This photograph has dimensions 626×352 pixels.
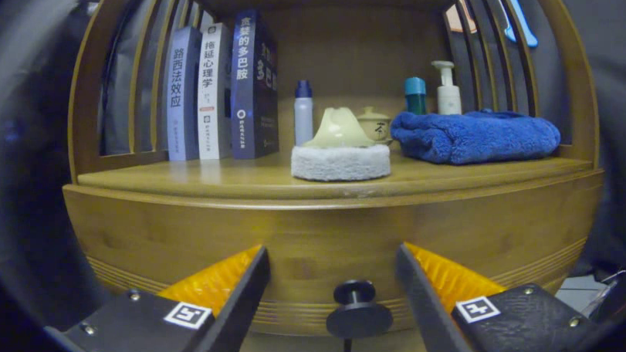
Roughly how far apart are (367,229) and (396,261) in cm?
3.2

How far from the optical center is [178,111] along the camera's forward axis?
0.334 m

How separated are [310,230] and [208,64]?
1.109 ft

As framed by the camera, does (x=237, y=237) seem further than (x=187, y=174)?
No

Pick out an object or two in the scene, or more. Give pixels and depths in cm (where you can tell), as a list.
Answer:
- black drawer knob (358, 309): 11.0 cm
- tabletop (203, 177)
- closed drawer (326, 246): 14.4 cm

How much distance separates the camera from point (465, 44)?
36.0 cm

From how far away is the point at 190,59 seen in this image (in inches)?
12.73

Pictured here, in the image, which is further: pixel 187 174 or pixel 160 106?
pixel 160 106

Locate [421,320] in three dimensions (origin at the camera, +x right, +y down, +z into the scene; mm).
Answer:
(46, 76, 87)

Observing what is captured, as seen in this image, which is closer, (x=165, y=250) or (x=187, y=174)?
(x=165, y=250)

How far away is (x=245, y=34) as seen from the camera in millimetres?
318

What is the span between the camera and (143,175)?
202 mm

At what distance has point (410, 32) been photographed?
0.447m

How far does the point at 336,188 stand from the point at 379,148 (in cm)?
4.7

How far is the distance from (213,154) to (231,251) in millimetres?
250

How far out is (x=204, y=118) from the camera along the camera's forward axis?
0.348 metres

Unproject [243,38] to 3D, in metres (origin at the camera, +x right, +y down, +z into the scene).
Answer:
(-0.111, -0.235, 0.319)

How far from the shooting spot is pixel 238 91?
1.099 feet
